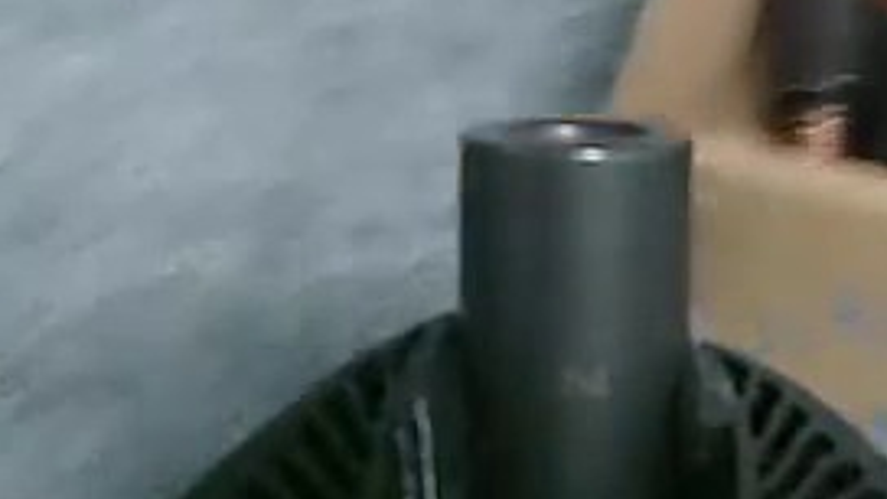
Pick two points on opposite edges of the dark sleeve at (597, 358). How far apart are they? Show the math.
Actual size ≈ 1.9 cm
Opposite edges: (466, 357), (694, 359)
Size in pixels = √((694 − 466)² + (359 − 357)²) = 228 px
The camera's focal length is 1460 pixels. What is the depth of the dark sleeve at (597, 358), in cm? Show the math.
Distance from the camera = focal length × actual size / size in pixels = 1460 × 1.9 / 228 = 12.2 cm
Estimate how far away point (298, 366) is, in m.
0.23
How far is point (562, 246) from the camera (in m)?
0.12
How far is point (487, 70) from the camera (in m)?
0.28
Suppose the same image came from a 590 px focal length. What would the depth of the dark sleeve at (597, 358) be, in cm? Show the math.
Distance from the camera = focal length × actual size / size in pixels = 590 × 1.9 / 228 = 4.9 cm
